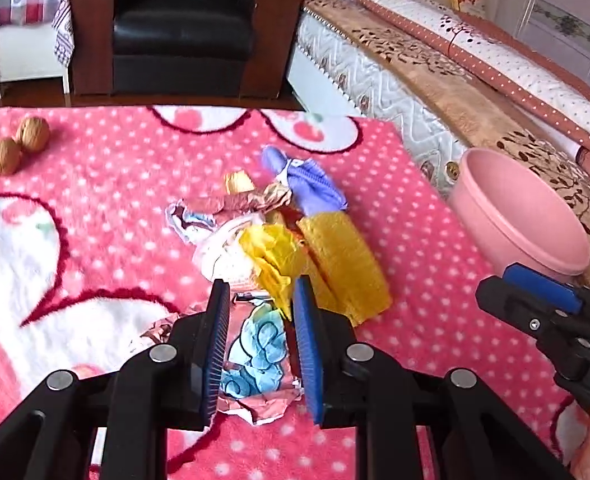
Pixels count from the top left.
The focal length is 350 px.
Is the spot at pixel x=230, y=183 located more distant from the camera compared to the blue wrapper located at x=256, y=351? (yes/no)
yes
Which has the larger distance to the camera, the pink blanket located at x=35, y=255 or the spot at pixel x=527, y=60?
spot at pixel x=527, y=60
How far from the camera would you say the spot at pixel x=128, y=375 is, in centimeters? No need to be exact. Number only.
7
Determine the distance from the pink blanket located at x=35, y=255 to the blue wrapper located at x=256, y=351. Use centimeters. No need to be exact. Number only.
17
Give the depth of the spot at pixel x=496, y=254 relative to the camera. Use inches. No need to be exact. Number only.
13
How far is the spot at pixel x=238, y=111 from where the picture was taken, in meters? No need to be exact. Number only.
0.35
